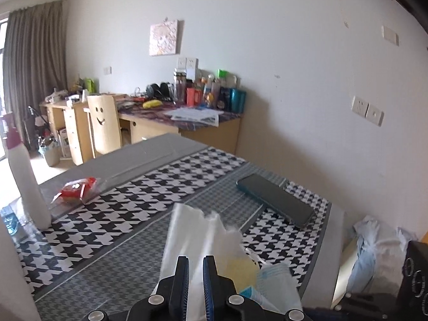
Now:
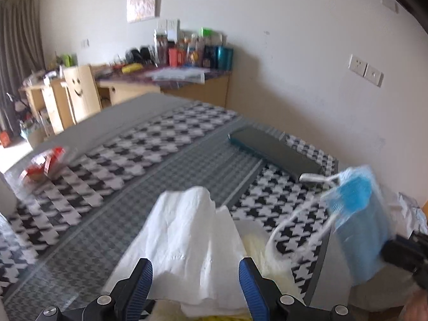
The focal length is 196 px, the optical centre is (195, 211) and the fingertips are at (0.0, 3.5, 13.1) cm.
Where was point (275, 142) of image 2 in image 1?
[275, 188]
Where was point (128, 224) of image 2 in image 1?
[153, 250]
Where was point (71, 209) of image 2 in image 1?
[104, 232]
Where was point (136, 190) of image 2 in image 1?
[160, 224]
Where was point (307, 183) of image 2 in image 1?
[299, 225]
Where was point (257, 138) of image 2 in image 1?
[260, 185]
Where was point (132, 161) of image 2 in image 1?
[155, 198]
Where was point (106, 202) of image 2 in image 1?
[135, 230]
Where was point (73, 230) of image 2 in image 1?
[106, 249]
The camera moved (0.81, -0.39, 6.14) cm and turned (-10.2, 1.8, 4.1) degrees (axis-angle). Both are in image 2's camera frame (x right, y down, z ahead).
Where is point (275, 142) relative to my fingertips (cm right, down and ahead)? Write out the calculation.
Same point in image 1: (275, 188)
Lens distortion: too large to triangulate
Depth by eye ~ 30.0 cm
Right of the camera ~ 13.7 cm
Down from the camera ~ -11.9 cm
Offset = (right, down, depth) - fingertips = (13.7, -11.9, 30.0) - (0.0, 3.5, 13.1) = (13.7, -15.4, 16.9) cm
Between the fingers? no
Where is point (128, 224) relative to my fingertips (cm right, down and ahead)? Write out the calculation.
Same point in image 1: (153, 250)
Lens distortion: too large to triangulate
Depth by eye ~ 19.4 cm
Right of the camera ~ -6.9 cm
Down from the camera ~ 1.3 cm
Offset = (right, down, depth) - fingertips = (-6.9, 1.3, 19.4) - (0.0, 3.5, 13.1) = (-6.9, -2.2, 6.3) cm
Between the fingers? no
